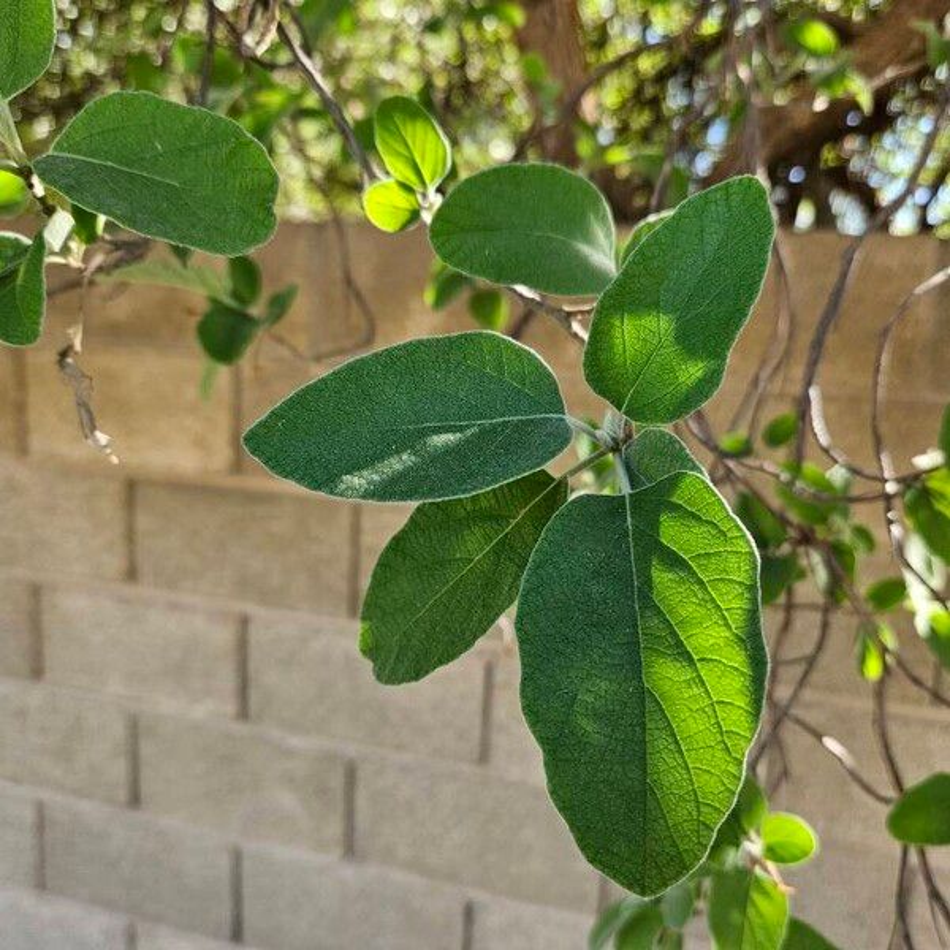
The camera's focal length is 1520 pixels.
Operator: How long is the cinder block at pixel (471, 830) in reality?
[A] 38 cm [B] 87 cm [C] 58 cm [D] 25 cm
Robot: [A] 38 cm
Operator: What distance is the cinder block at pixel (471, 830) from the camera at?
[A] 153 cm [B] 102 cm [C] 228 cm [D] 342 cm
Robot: [C] 228 cm
